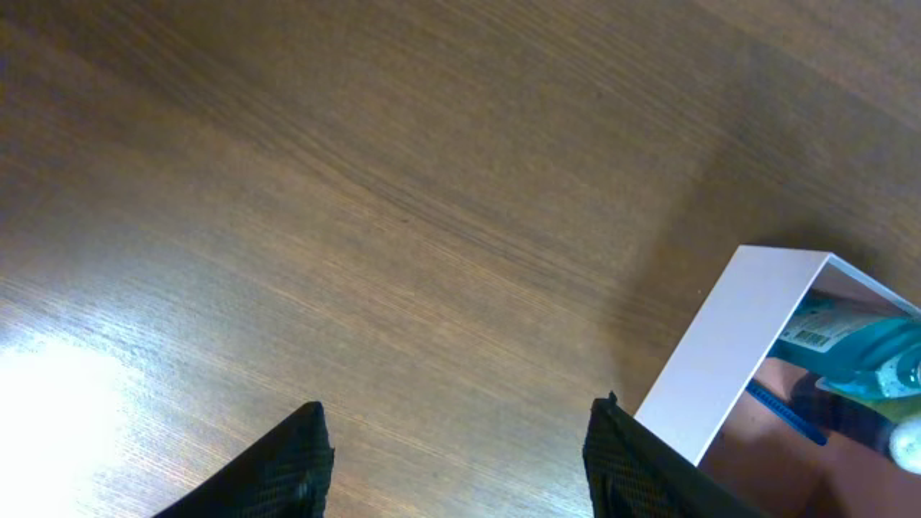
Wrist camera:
How much further along its pointing direction must the tool tip go to reach the level of the mouthwash bottle at (x=852, y=344)?
A: 40.9 cm
B: 18.0 cm
C: 61.7 cm
D: 27.1 cm
B
State the lateral offset of the mouthwash bottle at (x=852, y=344) with respect to the gripper tips.
A: 25.8 cm left
B: 25.8 cm right
B
